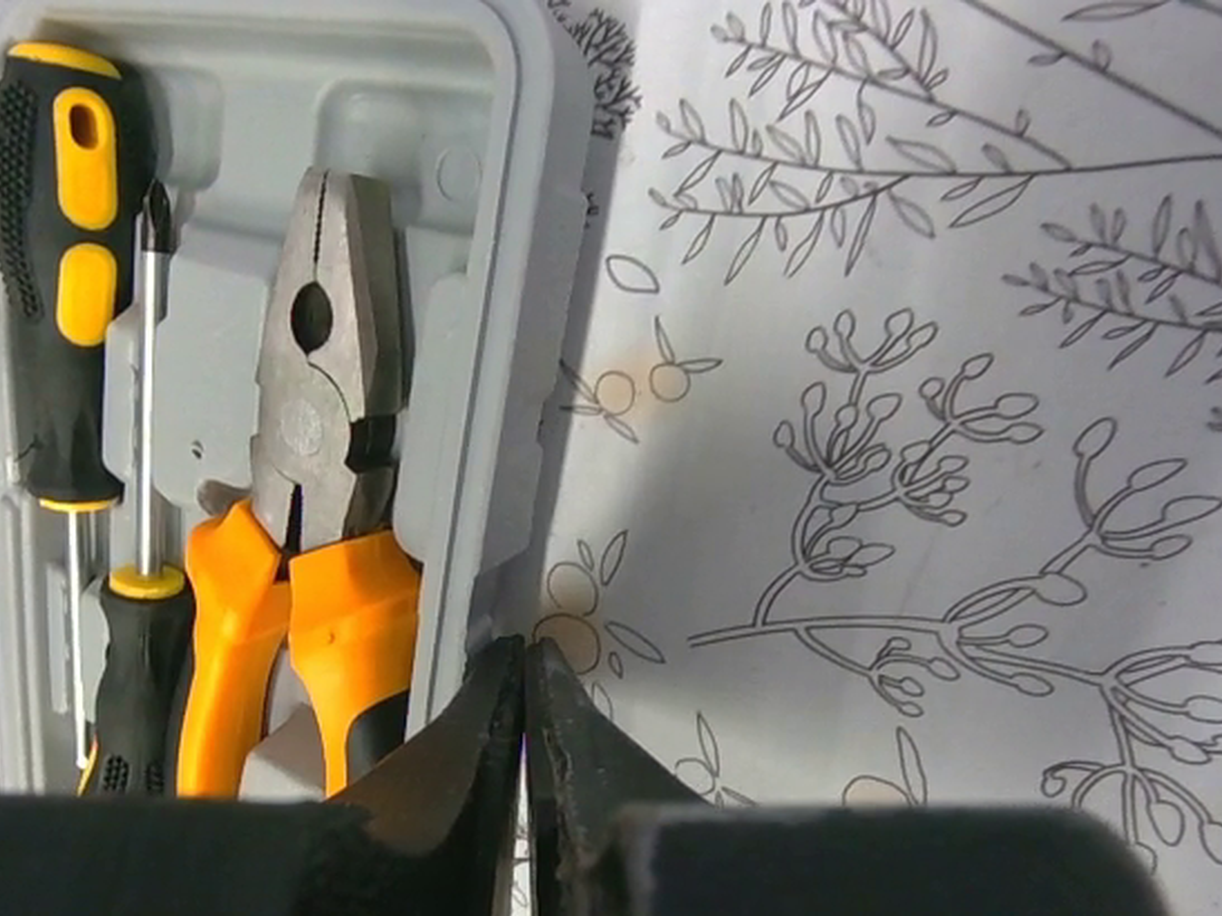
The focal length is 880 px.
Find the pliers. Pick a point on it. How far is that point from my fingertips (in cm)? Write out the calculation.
Where the fingertips would meet: at (522, 656), depth ≈ 14.9 cm
Pliers: at (302, 564), depth ≈ 14.1 cm
Ahead = object depth - fingertip depth = 14.1 - 14.9 = -0.8 cm
Right of the fingertips ≈ -3.5 cm
Down from the fingertips ≈ -1.6 cm
Distance = √(ahead² + right² + down²) = √((-0.8)² + (-3.5)² + (-1.6)²) = 3.9 cm
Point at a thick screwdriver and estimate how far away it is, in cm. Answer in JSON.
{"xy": [68, 123], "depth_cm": 14.5}
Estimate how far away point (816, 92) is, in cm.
11.2
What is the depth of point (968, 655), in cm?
11.8
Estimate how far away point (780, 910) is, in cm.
3.1
